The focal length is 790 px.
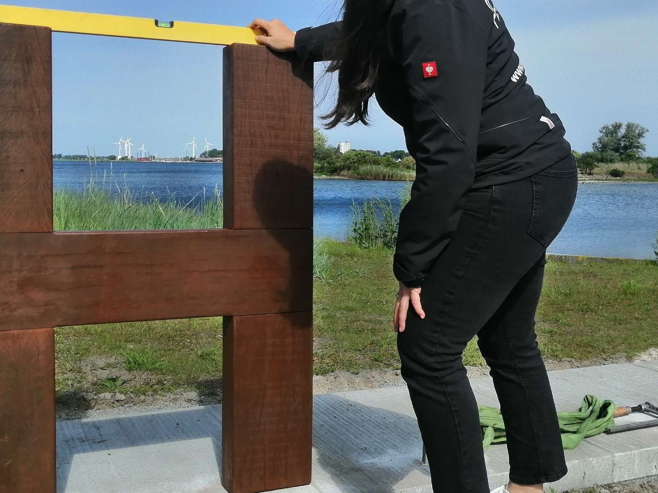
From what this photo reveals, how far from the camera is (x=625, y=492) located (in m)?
2.96

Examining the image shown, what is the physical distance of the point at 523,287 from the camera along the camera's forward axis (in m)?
2.36

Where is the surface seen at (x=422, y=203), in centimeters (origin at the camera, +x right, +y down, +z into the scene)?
(23, -11, 192)

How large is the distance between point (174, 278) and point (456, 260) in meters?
0.97

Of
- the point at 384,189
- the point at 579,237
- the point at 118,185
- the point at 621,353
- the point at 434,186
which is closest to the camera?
the point at 434,186

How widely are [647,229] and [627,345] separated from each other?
17440 mm

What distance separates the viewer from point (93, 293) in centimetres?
248

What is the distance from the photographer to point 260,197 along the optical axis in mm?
2674

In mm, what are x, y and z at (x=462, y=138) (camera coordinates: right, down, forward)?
(326, -264, 1896)

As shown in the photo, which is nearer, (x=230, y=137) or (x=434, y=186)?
(x=434, y=186)

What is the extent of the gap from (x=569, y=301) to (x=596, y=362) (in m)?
2.45

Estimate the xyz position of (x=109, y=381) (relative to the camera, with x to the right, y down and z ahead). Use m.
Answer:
(-1.22, 0.75, 4.50)

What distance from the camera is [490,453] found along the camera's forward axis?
310 centimetres

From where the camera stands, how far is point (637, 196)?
38380 mm

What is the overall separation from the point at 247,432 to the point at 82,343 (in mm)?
3138

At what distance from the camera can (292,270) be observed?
108 inches

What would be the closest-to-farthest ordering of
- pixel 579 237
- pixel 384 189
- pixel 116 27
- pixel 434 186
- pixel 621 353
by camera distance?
1. pixel 434 186
2. pixel 116 27
3. pixel 621 353
4. pixel 384 189
5. pixel 579 237

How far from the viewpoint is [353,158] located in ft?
63.0

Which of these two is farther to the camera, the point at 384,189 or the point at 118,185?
the point at 384,189

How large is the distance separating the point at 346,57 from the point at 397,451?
1637 mm

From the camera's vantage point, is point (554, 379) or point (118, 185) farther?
point (118, 185)

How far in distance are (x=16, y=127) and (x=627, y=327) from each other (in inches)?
201

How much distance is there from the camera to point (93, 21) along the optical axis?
2422mm
